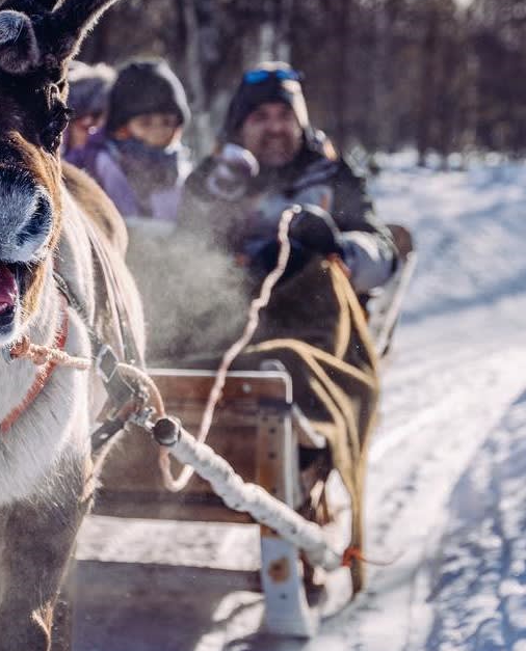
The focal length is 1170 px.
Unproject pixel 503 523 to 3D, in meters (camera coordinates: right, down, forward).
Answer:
(1.03, 0.85, 5.08)

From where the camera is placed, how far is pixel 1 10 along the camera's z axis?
2.24 m

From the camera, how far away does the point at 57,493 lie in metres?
2.64

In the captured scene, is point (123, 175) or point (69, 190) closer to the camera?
point (69, 190)

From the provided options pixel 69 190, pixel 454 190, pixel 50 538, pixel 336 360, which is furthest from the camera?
pixel 454 190

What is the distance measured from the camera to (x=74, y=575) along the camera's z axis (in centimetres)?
351

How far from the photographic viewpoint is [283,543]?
3.96 m

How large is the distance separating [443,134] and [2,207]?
3116 centimetres

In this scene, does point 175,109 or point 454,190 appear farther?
point 454,190

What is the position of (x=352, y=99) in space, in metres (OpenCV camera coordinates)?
(2.87, -7.32, 38.36)

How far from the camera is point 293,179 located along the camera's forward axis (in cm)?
540

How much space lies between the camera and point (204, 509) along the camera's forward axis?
3976 mm

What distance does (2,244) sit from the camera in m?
1.88

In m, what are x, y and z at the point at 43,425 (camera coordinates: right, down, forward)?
(-0.48, 0.22, 2.52)

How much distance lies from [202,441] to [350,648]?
0.90 m

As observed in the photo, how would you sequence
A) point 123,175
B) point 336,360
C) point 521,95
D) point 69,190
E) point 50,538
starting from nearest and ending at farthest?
1. point 50,538
2. point 69,190
3. point 336,360
4. point 123,175
5. point 521,95

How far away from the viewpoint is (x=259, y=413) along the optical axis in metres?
3.96

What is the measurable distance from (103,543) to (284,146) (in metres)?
1.97

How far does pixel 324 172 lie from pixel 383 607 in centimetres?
202

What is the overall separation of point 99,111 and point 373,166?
14.0 metres

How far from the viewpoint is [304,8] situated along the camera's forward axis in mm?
24061

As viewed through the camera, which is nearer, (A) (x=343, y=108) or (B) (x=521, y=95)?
(A) (x=343, y=108)

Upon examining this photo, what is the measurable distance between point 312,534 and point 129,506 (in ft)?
2.10
